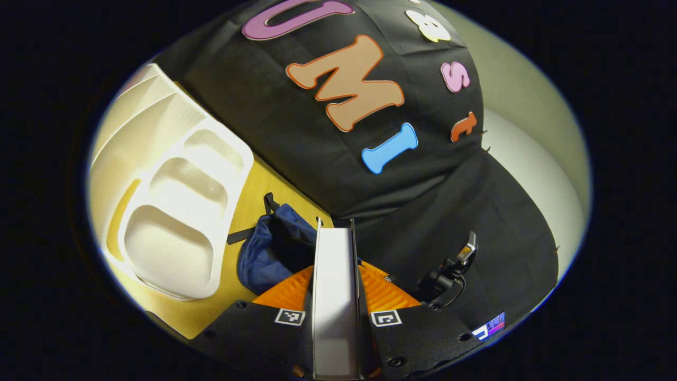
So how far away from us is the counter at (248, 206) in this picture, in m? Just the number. 0.453
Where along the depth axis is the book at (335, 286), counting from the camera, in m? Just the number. 0.108
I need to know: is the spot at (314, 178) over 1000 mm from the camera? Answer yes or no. no
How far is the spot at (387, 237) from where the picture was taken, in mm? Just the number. 819
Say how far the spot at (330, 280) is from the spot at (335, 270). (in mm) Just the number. 11
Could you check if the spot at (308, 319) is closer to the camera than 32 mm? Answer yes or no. no
